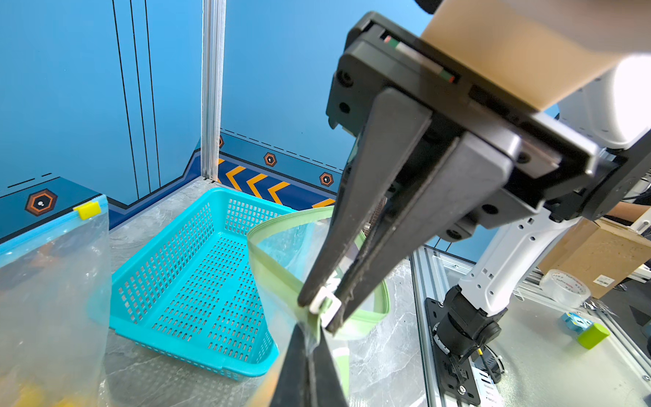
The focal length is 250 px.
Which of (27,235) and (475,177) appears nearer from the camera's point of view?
(475,177)

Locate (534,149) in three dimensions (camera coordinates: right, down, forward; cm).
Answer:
(7.5, -1.8, 9.4)

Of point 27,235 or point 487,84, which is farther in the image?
point 27,235

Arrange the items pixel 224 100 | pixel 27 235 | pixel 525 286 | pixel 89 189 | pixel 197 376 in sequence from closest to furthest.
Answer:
pixel 27 235 < pixel 197 376 < pixel 89 189 < pixel 224 100 < pixel 525 286

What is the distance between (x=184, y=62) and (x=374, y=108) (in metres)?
0.728

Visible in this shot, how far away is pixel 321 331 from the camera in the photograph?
87 millimetres

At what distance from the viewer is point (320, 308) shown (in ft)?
0.297

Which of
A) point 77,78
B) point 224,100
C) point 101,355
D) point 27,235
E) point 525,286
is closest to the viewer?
point 27,235

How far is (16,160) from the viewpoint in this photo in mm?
351

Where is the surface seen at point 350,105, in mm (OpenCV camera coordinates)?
(11, -43, 114)

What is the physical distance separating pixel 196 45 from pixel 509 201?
78.9 centimetres

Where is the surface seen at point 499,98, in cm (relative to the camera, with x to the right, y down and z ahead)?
(6.3, -3.6, 9.3)

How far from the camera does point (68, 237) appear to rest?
0.172 meters

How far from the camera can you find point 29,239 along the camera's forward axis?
0.489ft

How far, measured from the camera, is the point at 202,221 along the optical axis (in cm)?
53.7

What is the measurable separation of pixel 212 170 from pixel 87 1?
51.4 centimetres

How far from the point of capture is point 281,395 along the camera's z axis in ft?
0.207

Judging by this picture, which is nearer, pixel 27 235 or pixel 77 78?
pixel 27 235

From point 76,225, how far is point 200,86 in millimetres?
655

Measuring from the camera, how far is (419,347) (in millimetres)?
524

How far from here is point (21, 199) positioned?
372 mm

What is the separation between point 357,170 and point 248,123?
29.73 inches

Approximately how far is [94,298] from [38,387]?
0.068 meters
